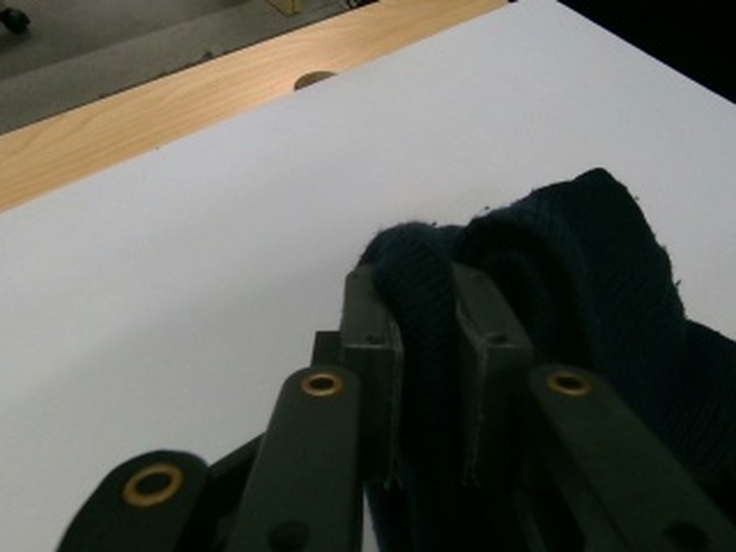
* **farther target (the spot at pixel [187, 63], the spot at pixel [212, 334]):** The spot at pixel [187, 63].
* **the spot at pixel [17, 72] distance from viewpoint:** 129 cm.
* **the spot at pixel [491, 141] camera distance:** 35 cm.
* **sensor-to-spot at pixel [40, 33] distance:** 139 cm.
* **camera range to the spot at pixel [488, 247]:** 13 cm.
